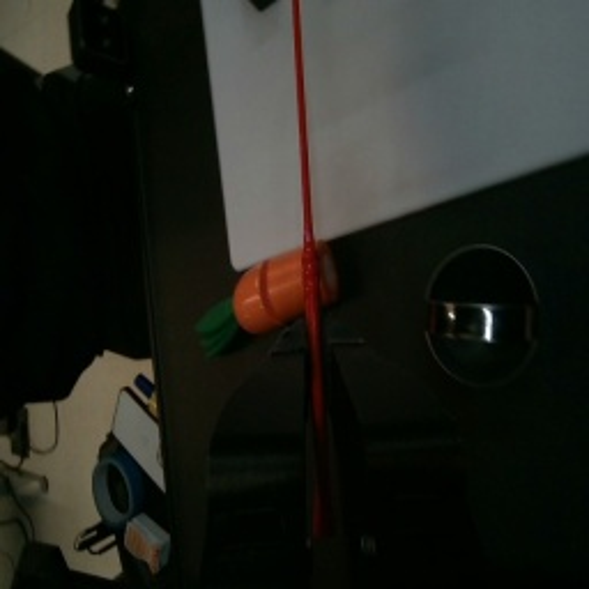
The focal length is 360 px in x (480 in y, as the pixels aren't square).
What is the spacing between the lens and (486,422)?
211 millimetres

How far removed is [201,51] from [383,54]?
0.546 feet

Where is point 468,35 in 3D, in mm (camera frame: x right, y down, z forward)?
(101, -115, 211)

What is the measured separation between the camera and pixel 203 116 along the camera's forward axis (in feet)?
1.029

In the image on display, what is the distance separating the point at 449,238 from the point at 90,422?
1.581 meters

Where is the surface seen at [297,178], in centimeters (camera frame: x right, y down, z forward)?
(0.1, -6.5, 26.9)

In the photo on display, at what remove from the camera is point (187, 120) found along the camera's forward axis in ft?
1.060

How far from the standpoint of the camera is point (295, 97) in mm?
268

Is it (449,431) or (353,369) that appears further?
(353,369)

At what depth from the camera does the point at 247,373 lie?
296 mm

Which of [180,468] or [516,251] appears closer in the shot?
[516,251]

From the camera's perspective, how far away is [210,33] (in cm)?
30.7

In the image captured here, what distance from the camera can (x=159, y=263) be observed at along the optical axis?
346 mm

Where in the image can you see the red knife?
(314, 291)

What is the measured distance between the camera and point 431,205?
224 millimetres

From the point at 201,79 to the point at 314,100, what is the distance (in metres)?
0.116

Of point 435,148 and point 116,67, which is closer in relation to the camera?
point 435,148

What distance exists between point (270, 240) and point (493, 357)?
165 millimetres
